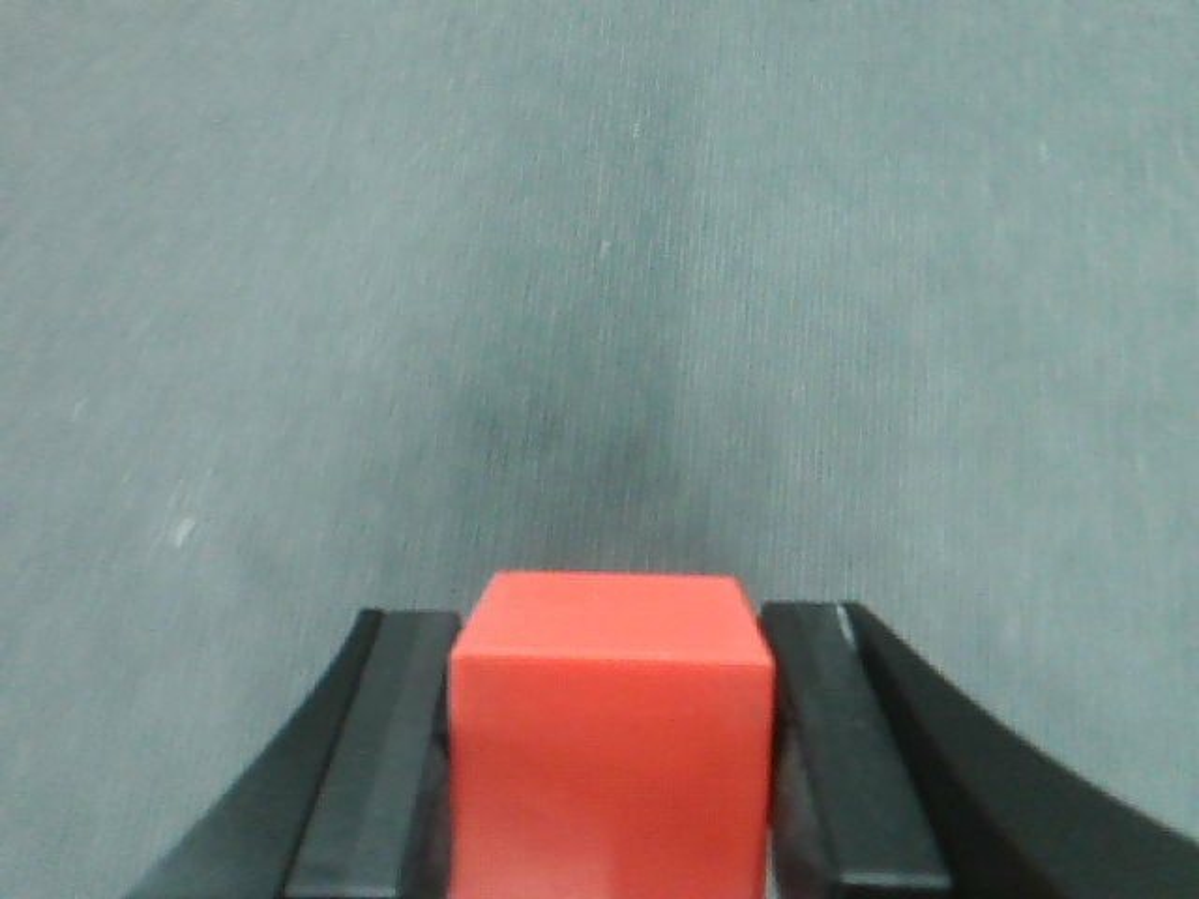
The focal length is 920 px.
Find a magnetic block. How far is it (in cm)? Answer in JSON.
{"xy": [613, 693], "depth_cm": 9.5}
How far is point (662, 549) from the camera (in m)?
0.269
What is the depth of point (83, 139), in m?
0.278
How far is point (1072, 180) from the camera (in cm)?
31.4
